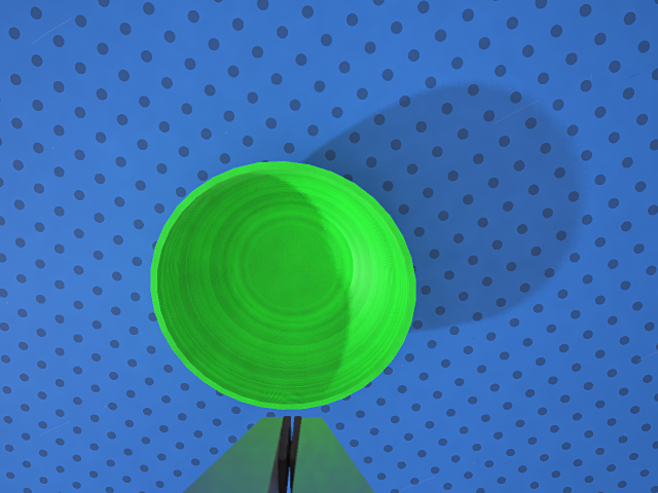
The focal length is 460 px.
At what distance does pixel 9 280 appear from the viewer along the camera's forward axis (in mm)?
258

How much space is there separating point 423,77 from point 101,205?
0.582 feet

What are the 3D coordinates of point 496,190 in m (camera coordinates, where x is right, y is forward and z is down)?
(0.086, 0.235, -0.029)

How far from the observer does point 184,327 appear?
0.743 ft

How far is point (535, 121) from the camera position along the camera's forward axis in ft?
0.74

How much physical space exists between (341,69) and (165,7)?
87 mm

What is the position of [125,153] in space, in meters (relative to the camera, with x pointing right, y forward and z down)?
(-0.103, 0.236, -0.047)

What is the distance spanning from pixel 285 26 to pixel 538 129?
0.434 feet

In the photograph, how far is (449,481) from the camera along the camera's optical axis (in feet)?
0.94

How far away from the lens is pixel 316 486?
0.348ft

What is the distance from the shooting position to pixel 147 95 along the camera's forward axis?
227mm

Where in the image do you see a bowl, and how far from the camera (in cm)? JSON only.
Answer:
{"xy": [283, 285], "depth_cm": 24.9}

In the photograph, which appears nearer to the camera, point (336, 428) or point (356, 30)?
point (356, 30)

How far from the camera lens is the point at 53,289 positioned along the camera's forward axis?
0.26 meters

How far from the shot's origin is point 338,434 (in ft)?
0.92

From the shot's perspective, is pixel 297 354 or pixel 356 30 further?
pixel 297 354

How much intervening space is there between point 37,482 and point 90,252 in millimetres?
164
